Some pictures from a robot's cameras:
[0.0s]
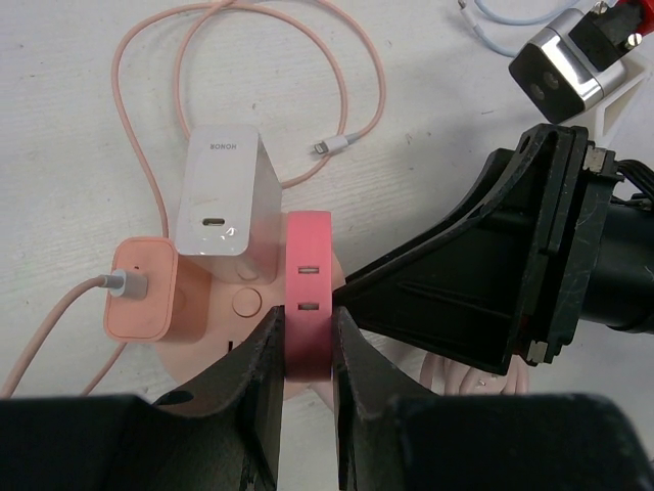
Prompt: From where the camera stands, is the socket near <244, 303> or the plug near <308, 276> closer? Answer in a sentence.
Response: Of the two, the socket near <244, 303> and the plug near <308, 276>, the one nearest the camera is the plug.

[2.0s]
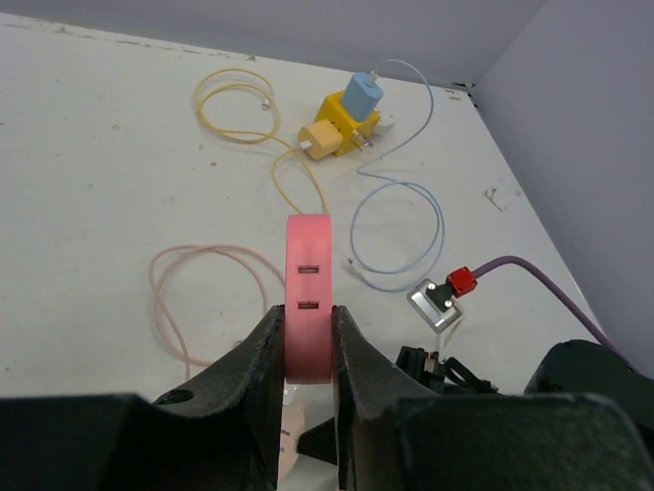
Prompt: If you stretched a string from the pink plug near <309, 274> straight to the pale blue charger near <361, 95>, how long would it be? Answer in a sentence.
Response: The estimated distance from the pale blue charger near <361, 95> to the pink plug near <309, 274> is 40.2cm.

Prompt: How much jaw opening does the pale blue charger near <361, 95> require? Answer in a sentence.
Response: To fit around the pale blue charger near <361, 95>, the fingers should spread 4.4cm.

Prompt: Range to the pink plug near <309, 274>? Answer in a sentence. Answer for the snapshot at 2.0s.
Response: The pink plug near <309, 274> lies at roughly 13.7cm from the camera.

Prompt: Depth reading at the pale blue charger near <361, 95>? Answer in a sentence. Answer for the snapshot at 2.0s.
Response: The z-distance from the camera to the pale blue charger near <361, 95> is 48.6cm.

